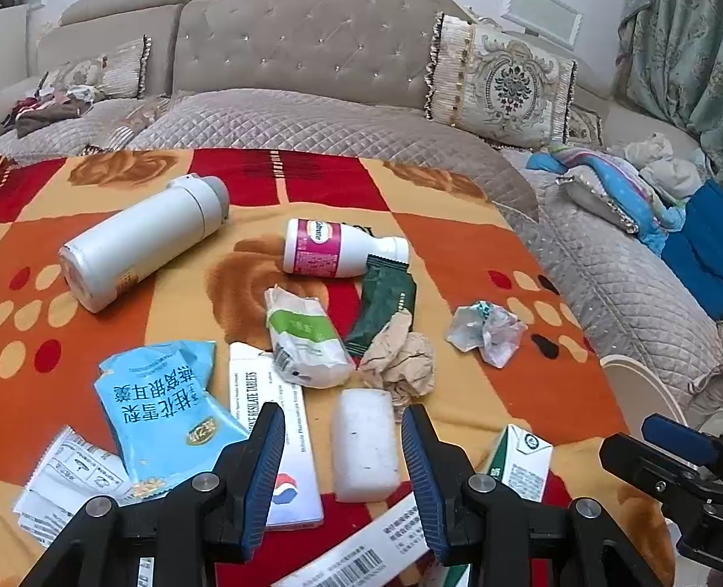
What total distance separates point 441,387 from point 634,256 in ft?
3.099

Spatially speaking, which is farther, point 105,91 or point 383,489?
point 105,91

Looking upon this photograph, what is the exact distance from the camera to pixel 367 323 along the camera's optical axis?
0.916ft

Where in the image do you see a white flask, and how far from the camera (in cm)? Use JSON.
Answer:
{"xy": [139, 242], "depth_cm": 25.4}

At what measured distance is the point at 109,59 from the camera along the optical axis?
42.59 inches

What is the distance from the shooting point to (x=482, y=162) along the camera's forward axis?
112.7 cm

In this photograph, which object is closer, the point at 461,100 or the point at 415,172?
the point at 415,172

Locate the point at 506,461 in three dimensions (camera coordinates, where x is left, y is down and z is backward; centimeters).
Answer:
(-8.0, 8.8, -17.2)

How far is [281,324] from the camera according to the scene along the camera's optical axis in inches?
9.29

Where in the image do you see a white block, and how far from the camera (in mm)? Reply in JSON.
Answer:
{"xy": [365, 453], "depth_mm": 175}

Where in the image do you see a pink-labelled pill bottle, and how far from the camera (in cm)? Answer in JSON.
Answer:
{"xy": [335, 248], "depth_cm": 30.5}

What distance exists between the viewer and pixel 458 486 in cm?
7.6

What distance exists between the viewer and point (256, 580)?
0.464ft

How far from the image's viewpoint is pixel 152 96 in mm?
1270

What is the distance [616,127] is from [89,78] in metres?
2.579

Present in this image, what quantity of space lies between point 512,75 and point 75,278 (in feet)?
5.313

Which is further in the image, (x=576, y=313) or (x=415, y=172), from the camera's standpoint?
(x=576, y=313)

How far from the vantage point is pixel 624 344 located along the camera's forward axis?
2.495 feet

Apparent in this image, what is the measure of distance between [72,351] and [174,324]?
90 mm

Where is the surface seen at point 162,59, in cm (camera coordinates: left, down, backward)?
(86.4, -108.4, -122.6)
